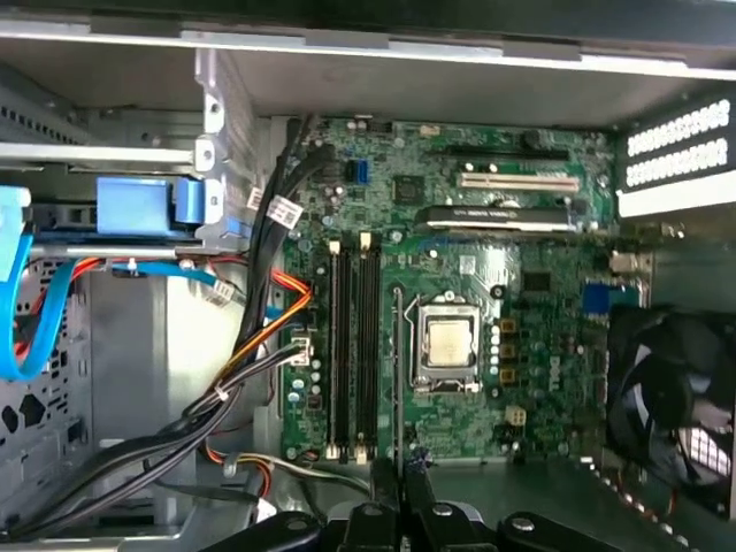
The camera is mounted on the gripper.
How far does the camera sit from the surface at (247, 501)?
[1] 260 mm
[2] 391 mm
1
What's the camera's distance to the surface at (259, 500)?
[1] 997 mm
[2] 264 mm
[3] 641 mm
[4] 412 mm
2
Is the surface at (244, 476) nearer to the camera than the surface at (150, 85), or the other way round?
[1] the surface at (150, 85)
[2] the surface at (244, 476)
1
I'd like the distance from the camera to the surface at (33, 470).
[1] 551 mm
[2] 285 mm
2
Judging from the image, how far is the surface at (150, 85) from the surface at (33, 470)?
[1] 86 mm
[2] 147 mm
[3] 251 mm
3
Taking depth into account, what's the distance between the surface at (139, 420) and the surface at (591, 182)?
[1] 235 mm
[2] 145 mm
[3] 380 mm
3
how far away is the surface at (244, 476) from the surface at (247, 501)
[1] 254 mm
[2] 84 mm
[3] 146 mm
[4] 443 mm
2
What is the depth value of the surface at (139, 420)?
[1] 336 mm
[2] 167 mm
1
